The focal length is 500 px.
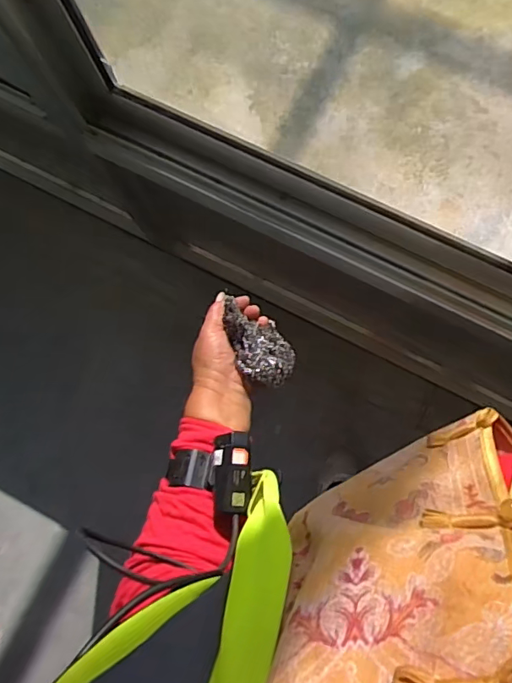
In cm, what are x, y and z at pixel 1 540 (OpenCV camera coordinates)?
(-61.3, 47.9, 121.0)

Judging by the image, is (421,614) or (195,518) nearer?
(421,614)

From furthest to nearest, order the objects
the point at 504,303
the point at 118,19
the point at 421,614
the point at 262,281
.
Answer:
the point at 118,19, the point at 262,281, the point at 504,303, the point at 421,614

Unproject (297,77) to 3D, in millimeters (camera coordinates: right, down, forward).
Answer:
(122, -767, 1462)

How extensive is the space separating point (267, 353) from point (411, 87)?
48.44 inches

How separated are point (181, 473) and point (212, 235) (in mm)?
912

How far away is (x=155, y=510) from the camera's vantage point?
453 mm

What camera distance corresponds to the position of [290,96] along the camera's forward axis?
4.785 ft

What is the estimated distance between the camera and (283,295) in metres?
1.374

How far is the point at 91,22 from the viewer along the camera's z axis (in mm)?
1474

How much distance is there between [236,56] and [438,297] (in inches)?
43.54

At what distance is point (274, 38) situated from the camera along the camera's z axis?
1471 millimetres

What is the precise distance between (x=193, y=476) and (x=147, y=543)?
69 millimetres

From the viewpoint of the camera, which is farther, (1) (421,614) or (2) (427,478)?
(2) (427,478)

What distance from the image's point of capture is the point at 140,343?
1651mm

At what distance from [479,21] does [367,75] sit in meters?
0.372

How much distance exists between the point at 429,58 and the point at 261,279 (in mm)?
808

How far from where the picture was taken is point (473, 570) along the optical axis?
18.3cm

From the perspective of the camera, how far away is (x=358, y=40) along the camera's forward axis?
4.739 ft

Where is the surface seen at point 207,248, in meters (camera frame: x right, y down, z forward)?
(-0.126, -0.239, 1.300)

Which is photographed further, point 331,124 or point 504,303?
point 331,124

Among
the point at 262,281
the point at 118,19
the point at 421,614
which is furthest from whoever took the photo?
the point at 118,19

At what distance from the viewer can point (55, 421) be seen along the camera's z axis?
56.28 inches
